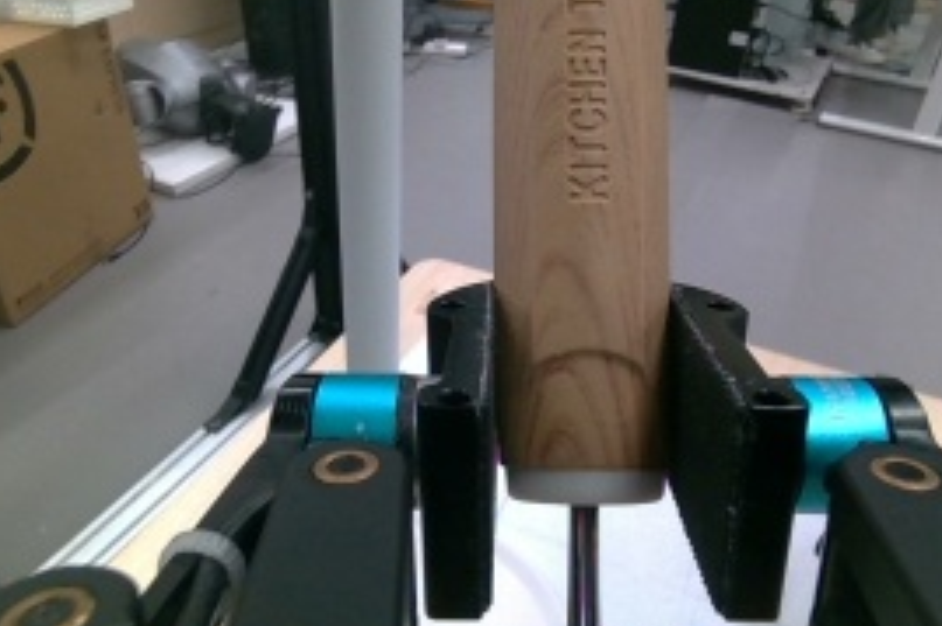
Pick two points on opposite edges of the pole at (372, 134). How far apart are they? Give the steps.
True size ≈ 1.7 cm
Endpoints: (337, 134), (400, 134)
Apparent size = 400 - 337 = 63 px
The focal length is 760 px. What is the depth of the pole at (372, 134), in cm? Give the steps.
Distance from the camera = focal length × true size / apparent size = 760 × 1.7 / 63 = 20.5 cm
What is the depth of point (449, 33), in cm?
353.5
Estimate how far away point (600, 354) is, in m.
0.093
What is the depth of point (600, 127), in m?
0.093
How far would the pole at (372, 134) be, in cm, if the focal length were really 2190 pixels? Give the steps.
Distance from the camera = focal length × true size / apparent size = 2190 × 1.7 / 63 = 59.1 cm
